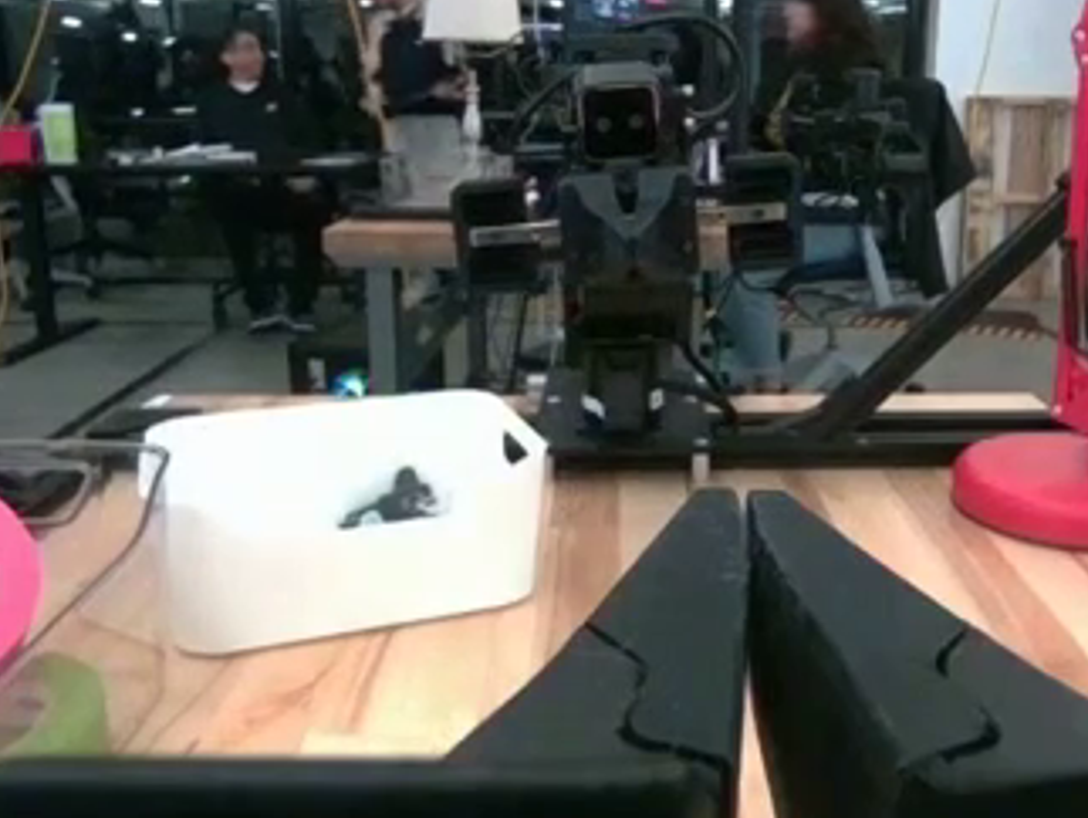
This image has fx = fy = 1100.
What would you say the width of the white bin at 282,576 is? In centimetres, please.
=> It measures about 17.9 cm.
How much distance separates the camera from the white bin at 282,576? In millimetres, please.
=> It's 513 mm away.
